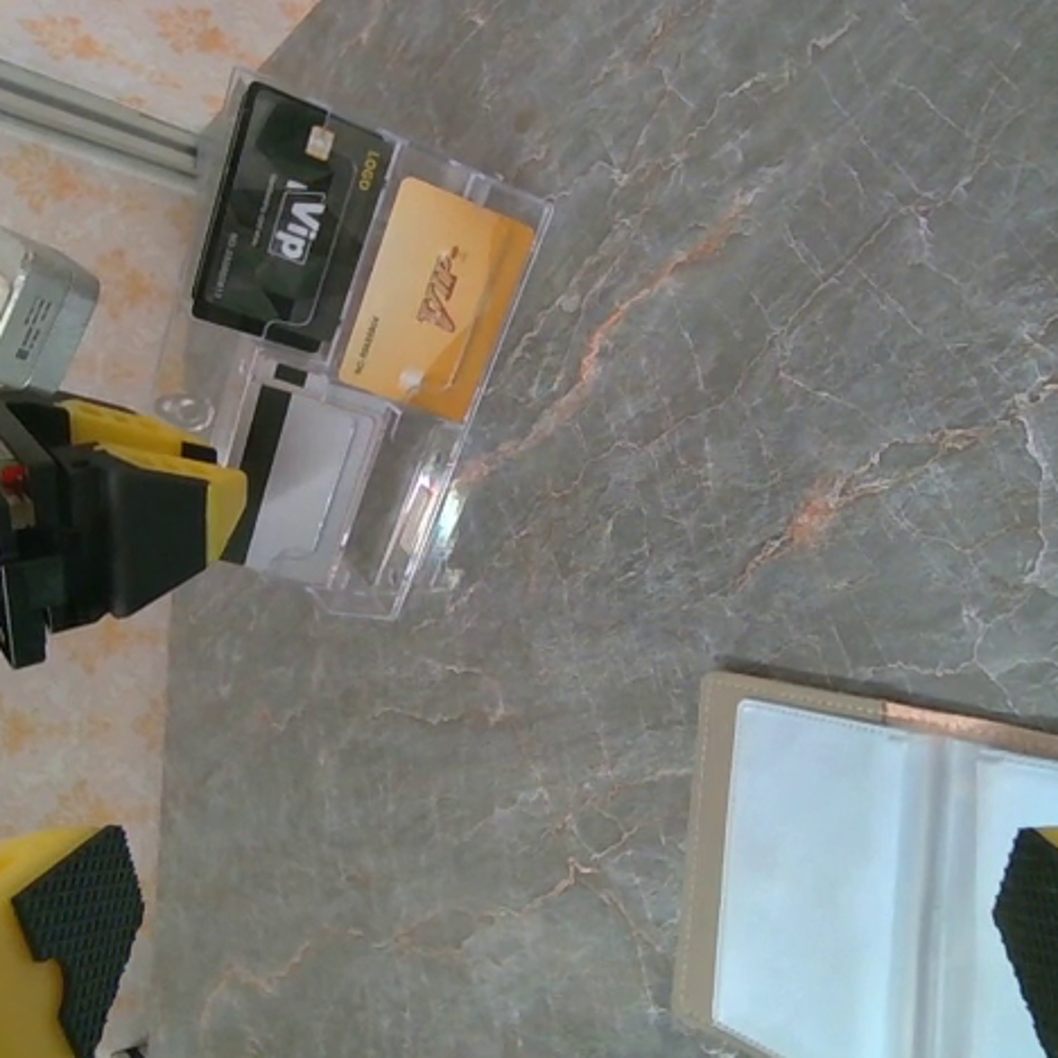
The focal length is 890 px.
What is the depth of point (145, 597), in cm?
31.5
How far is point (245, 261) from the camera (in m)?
0.35
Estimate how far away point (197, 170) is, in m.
0.73
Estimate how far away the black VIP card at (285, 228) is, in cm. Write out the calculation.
True span ≈ 9.1 cm
Edges: (254, 332), (322, 110)
Apparent span = √((322 − 254)² + (332 − 110)²) = 232 px
Distance from the camera = focal length × true span / apparent span = 890 × 9.1 / 232 = 34.9 cm
